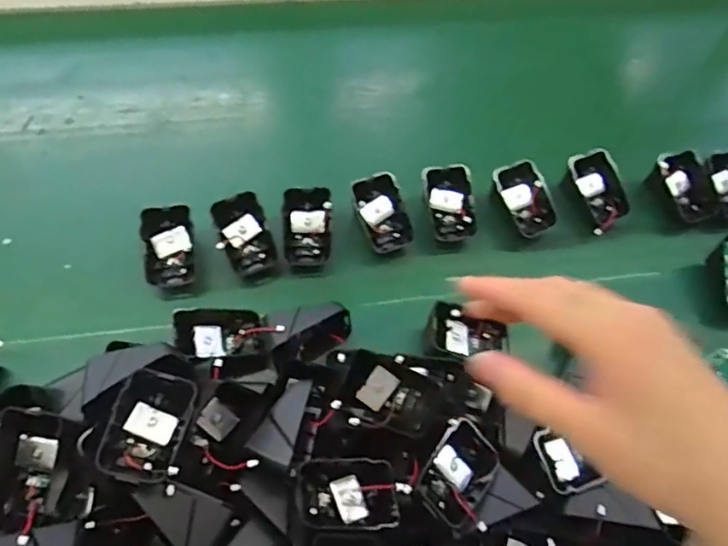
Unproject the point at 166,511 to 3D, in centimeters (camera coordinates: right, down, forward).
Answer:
(-12.1, 14.6, 34.2)

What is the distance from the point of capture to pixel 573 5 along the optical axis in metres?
0.81

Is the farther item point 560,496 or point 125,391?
point 560,496

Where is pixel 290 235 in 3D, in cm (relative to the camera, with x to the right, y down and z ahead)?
(-6.6, -3.3, 50.2)

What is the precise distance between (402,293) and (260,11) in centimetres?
38.7

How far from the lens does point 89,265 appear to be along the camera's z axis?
19.44 inches

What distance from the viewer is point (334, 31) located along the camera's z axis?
0.66 meters

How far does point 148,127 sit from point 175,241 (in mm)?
164

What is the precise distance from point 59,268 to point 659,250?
0.56 metres

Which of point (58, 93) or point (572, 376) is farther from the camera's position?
point (58, 93)

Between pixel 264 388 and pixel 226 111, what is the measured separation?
0.34 metres

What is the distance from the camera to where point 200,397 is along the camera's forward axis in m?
0.36

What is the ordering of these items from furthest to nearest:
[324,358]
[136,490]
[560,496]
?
[324,358] → [560,496] → [136,490]

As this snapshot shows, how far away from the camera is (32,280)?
481mm

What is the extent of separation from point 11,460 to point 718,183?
0.66 meters

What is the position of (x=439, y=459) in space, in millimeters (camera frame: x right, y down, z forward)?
(54, 133, 402)

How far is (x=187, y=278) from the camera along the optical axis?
0.48 metres

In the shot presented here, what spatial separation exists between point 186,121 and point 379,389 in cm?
36.2

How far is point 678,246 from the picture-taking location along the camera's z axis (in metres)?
0.56

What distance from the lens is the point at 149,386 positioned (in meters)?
0.36

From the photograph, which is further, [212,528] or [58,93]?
[58,93]

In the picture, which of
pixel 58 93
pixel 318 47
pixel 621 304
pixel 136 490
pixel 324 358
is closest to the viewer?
pixel 621 304

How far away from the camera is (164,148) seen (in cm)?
56.3
